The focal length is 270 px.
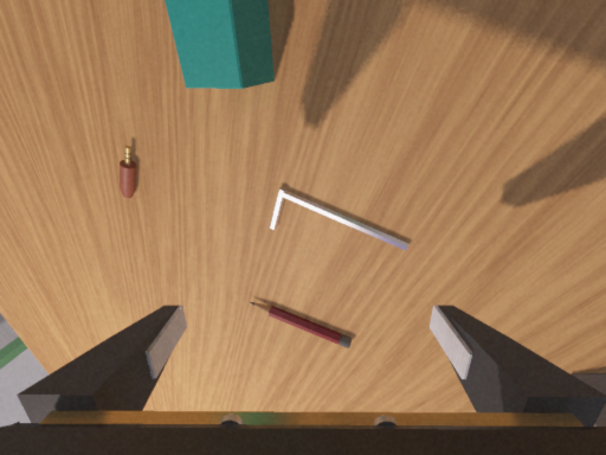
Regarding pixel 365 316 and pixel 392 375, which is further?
pixel 392 375

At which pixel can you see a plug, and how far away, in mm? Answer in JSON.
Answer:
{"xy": [128, 174], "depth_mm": 183}

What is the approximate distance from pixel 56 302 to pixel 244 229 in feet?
1.331

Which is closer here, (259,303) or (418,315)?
(418,315)

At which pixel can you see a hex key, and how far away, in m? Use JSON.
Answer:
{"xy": [331, 215], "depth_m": 0.151}

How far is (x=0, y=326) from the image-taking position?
124.0cm

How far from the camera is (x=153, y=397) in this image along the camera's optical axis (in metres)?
0.498

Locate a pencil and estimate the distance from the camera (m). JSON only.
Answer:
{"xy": [305, 325], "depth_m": 0.210}

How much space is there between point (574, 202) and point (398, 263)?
0.081 meters

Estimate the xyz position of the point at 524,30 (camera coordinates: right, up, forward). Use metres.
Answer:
(0.076, 0.067, 0.091)

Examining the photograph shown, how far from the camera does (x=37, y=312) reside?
45.6 cm

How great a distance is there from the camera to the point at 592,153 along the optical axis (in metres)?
0.102

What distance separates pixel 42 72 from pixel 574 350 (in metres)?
0.363

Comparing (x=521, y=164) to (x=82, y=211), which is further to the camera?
(x=82, y=211)

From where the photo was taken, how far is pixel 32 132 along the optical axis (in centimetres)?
20.7

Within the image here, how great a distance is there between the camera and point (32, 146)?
21.6 cm

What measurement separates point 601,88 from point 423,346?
0.164m

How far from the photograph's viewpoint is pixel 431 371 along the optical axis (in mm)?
199

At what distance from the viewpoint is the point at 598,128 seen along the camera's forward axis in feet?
0.321

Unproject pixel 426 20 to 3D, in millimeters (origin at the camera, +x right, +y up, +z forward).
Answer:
(45, 76, 98)
